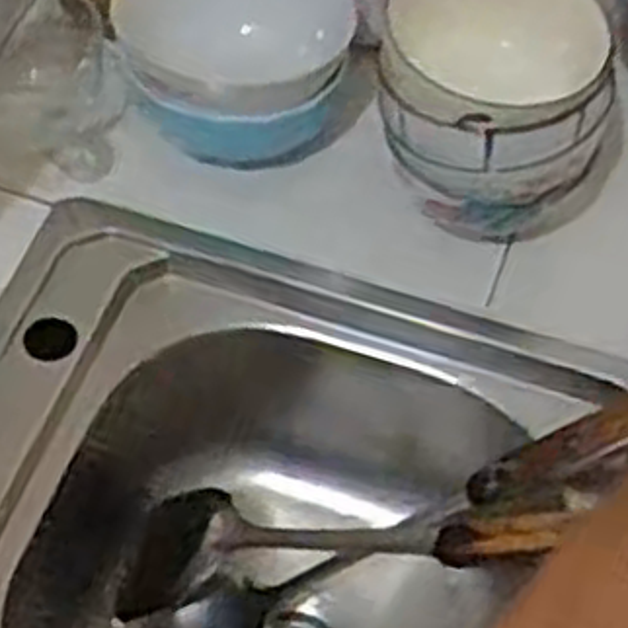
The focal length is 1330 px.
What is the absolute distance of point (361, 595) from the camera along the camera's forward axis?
839 mm

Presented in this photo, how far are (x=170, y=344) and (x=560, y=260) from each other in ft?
1.348

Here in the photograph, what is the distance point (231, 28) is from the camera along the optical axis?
2.752ft

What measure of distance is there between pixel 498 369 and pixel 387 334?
2.63 inches

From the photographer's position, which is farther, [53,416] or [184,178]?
[184,178]

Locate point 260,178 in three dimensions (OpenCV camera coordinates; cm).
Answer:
(-3.5, -8.7, 85.7)

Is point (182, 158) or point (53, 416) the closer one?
point (53, 416)

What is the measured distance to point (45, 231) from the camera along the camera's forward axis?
0.817 metres

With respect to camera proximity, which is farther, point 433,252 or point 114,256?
point 433,252

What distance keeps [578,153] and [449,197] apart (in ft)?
0.247

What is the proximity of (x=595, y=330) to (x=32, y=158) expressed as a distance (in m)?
0.517

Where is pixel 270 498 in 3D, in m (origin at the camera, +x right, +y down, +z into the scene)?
(-0.029, 0.122, 0.876)

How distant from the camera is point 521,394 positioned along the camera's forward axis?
2.533 ft

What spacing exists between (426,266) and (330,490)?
161 mm

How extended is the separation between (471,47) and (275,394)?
9.25 inches

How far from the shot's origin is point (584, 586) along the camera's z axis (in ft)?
1.495

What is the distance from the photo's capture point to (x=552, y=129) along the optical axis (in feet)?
2.335

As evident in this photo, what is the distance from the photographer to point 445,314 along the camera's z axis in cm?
77.2

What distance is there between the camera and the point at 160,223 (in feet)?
2.669

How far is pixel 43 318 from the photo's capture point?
0.780 metres

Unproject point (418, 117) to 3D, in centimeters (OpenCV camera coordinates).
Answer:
(5.5, -10.5, 72.1)
